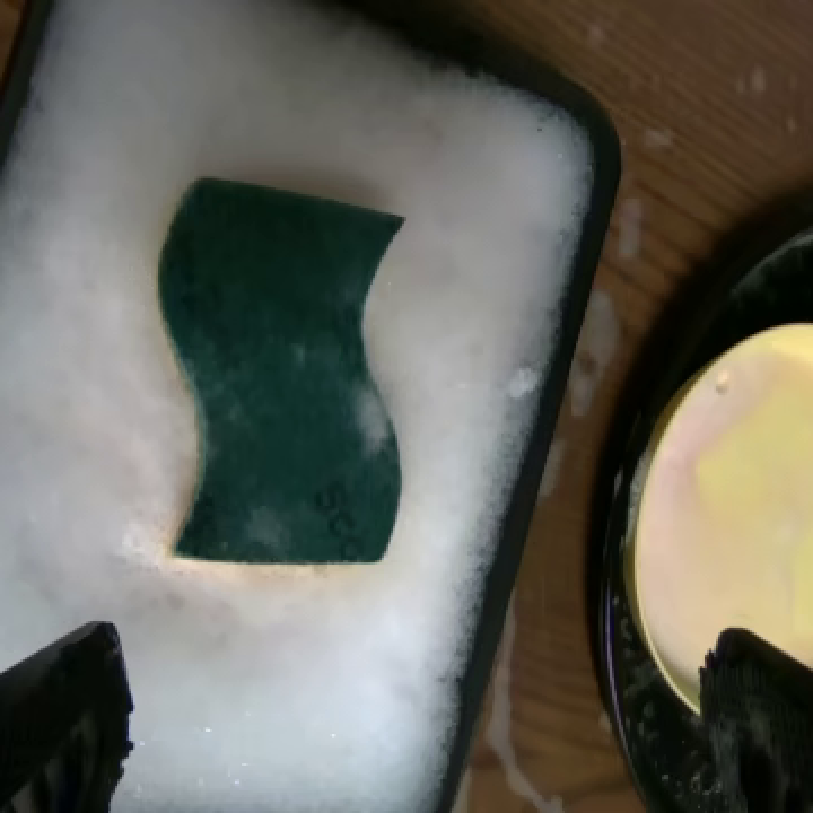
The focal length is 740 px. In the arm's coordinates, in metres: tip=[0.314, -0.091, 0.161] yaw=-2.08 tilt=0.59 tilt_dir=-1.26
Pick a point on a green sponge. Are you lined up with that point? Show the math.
Green sponge: at (281, 371)
Where the gripper would land: (227, 504)
Offset right in the image: about 0.016 m
Offset up in the image: about 0.040 m
Image right, in the arm's axes = (cos(yaw), sin(yaw)) = (cos(-2.08), sin(-2.08)) = (-0.487, -0.873)
Image up, in the arm's axes = (-sin(yaw), cos(yaw)) = (0.873, -0.487)
Move = offset right * image right + offset up * image up = 0.016 * (-0.487, -0.873) + 0.040 * (0.873, -0.487) = (0.027, -0.033) m
New position = tip + move = (0.314, -0.091) + (0.027, -0.033) = (0.341, -0.124) m
Distance to move = sqrt(0.027^2 + (-0.033)^2) = 0.043 m
Lined up (within 0.02 m)? 0.043 >= 0.02, so no
